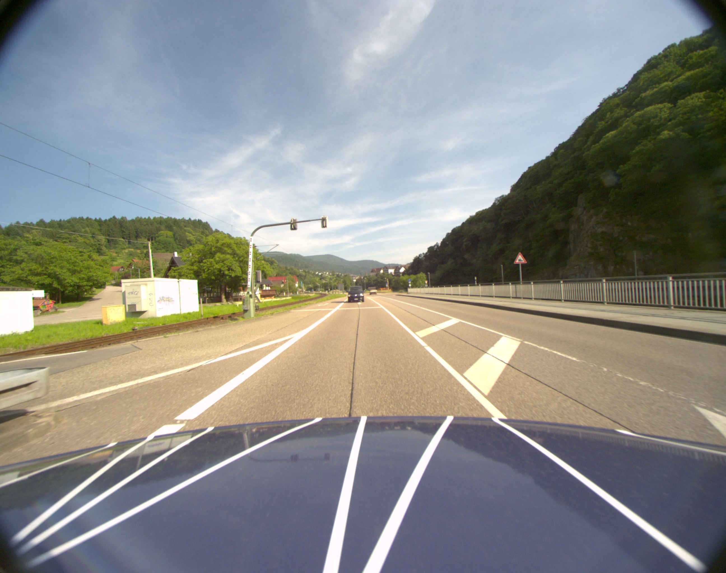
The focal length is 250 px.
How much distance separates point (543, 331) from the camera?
825 centimetres

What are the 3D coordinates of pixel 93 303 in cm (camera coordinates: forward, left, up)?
(4565, 4849, -256)

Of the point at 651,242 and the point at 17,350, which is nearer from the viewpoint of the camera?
the point at 17,350

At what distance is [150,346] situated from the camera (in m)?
8.61

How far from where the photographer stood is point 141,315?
1897cm

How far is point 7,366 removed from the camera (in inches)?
260

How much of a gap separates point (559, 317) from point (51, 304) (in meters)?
53.6

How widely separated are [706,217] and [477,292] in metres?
72.9

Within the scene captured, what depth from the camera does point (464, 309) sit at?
635 inches

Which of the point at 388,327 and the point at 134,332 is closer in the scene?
the point at 388,327

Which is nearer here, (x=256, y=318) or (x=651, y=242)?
(x=256, y=318)

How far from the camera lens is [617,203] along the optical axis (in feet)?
229

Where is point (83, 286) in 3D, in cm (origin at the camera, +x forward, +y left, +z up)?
(5040, 5558, 52)

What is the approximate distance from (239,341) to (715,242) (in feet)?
279

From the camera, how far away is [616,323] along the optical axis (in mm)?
7967

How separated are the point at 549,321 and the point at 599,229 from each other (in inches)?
3231

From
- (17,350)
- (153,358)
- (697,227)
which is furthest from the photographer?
(697,227)

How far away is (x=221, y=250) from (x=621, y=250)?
285ft

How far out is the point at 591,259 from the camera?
63.8 m

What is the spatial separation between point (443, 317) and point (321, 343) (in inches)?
282

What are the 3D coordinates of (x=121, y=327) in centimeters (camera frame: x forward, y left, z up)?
(1485, 1414, -222)

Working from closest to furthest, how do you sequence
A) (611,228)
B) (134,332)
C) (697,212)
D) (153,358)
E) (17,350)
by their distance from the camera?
(153,358), (17,350), (134,332), (697,212), (611,228)

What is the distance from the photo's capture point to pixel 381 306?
21695 millimetres
